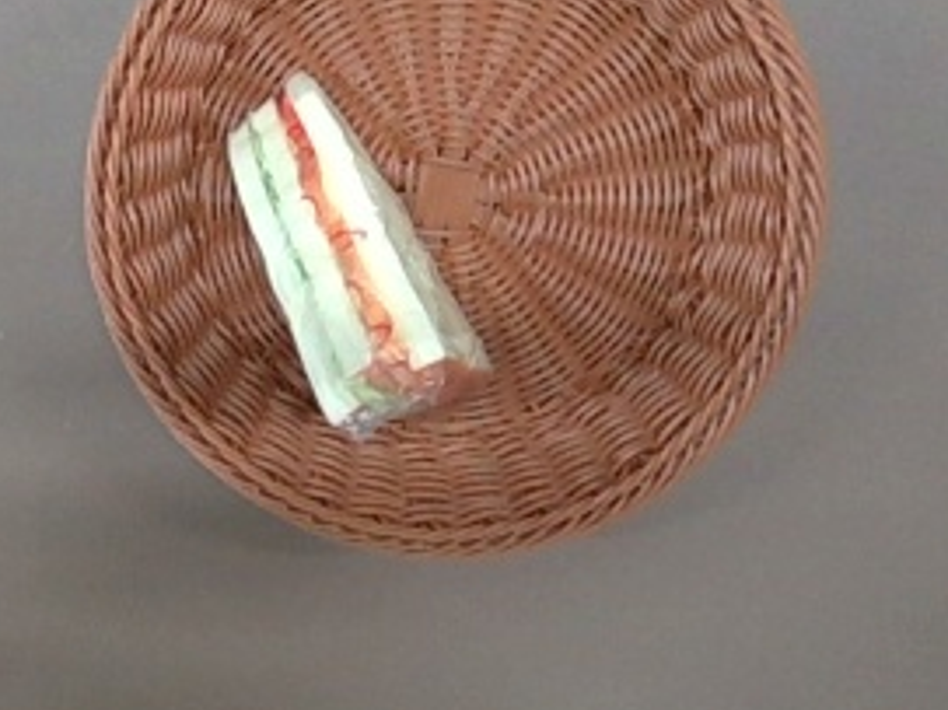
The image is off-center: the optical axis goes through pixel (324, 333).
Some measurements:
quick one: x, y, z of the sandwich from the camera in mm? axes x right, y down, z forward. (23, 5, 482)
